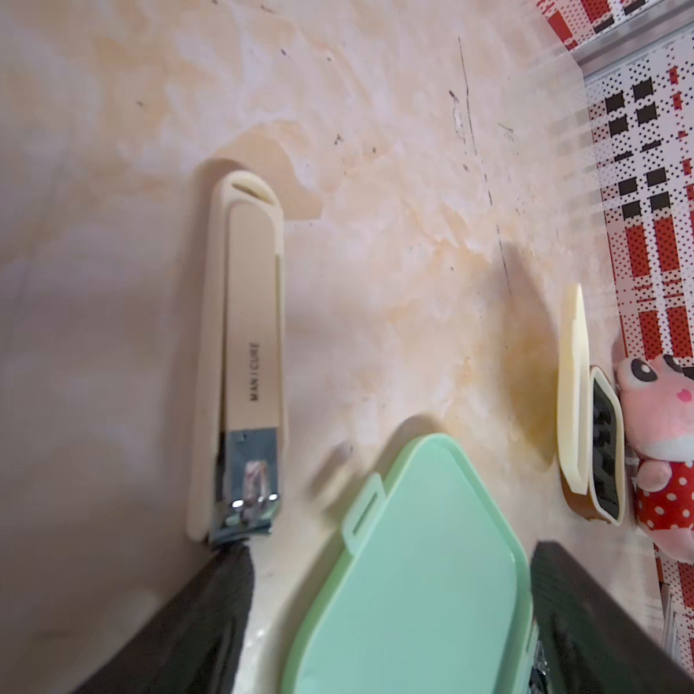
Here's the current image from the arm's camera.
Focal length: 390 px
Question: On which side of the pink frog toy, left or right as the camera sees it, should a brace go so it doesn't tip when the gripper pulls it sideways?
Answer: Left.

Question: From the camera's perspective, is 'to the right of the lid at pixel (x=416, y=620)' a wrong description of where the pink frog toy is?
Answer: No.

Question: In a coordinate system for this image where y increases upward, would the lid get a lower y value than the pink frog toy?
Answer: Yes.

Question: Which has less clearance from the photo's top edge, the pink frog toy or the lid?
Answer: The pink frog toy.

